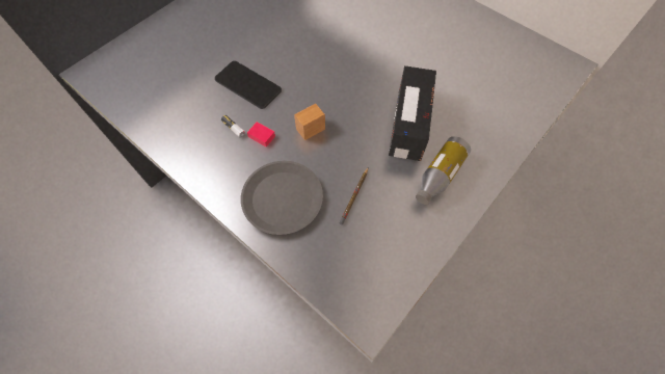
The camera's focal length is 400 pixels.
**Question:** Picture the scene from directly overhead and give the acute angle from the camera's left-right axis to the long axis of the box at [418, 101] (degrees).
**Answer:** 79°

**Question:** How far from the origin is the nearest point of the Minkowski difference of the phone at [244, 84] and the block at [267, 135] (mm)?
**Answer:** 50 mm

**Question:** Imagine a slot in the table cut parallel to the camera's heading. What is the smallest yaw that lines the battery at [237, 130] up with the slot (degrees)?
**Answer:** 46°

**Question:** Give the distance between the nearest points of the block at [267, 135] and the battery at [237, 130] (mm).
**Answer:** 10 mm

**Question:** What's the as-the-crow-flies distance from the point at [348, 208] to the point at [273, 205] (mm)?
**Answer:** 156 mm

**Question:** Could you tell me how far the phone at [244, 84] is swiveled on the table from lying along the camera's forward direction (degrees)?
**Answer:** 54°

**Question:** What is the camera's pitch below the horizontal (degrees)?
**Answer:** 63°

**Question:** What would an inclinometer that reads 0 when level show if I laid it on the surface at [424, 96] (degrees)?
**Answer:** 0°

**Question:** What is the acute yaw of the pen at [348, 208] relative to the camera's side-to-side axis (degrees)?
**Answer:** 65°

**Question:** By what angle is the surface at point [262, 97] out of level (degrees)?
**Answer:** 0°

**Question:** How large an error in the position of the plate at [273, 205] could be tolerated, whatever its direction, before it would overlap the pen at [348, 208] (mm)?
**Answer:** 47 mm

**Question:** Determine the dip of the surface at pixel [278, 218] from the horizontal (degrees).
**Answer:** 0°

